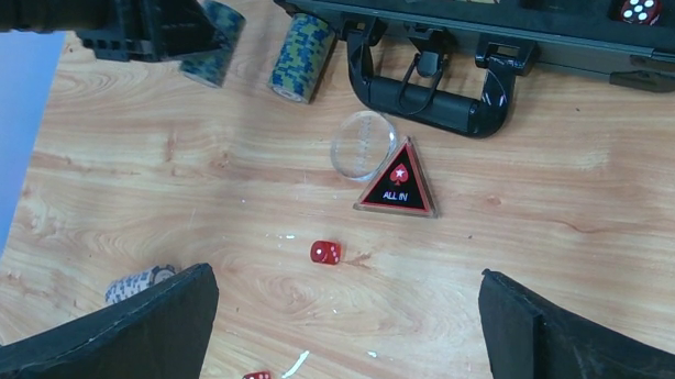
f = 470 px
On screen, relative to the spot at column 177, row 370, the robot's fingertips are higher.
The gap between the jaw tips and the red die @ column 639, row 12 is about 23 cm.
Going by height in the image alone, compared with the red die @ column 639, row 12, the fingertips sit lower.
